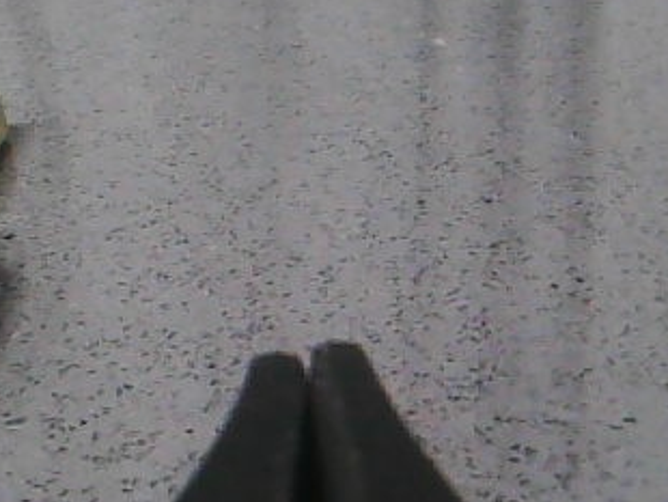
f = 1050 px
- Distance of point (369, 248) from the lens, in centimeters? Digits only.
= 30.6
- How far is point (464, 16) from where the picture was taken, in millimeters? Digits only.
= 474
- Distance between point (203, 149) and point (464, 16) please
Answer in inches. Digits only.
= 6.5
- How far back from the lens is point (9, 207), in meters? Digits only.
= 0.340
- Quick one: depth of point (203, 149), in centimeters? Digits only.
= 37.0
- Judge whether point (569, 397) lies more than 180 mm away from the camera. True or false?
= true
